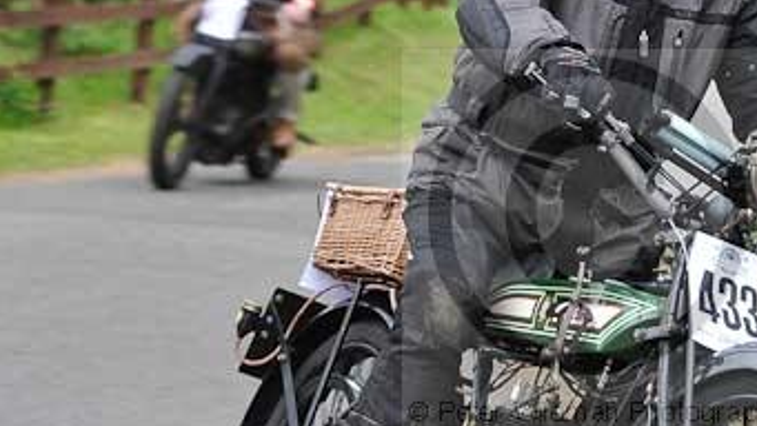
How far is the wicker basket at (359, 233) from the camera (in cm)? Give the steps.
Endpoints: (360, 185), (360, 280)
True size ≈ 23.8 cm
Apparent size = 280 − 185 = 95 px
Focal length ≈ 5480 px
Distance = focal length × true size ÷ apparent size = 5480 × 23.8 ÷ 95 = 1372.9 cm
